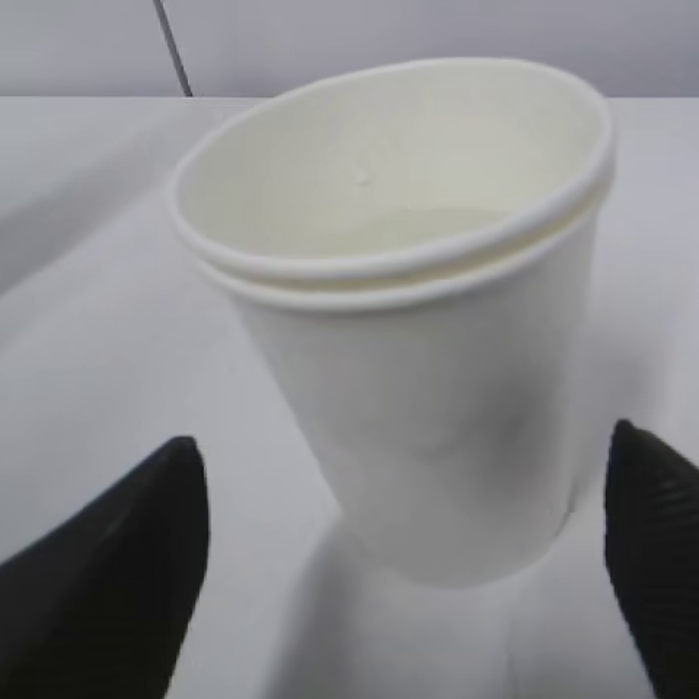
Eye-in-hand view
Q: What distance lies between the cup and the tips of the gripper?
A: 2.3cm.
